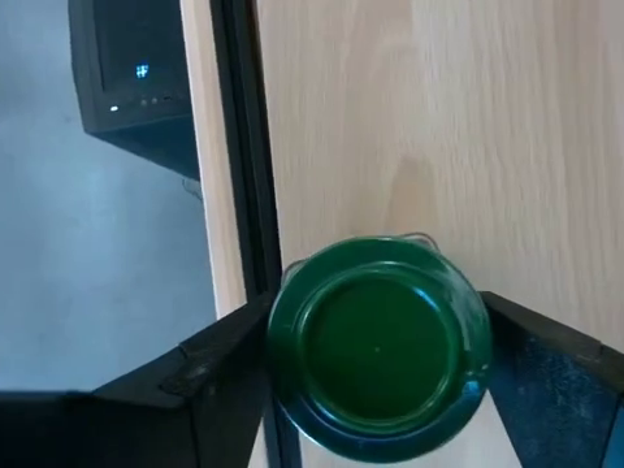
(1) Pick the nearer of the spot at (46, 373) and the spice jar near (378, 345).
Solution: The spice jar near (378, 345).
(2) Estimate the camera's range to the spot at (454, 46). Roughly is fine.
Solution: ~181 mm.
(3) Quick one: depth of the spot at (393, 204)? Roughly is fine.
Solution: ~182 mm.
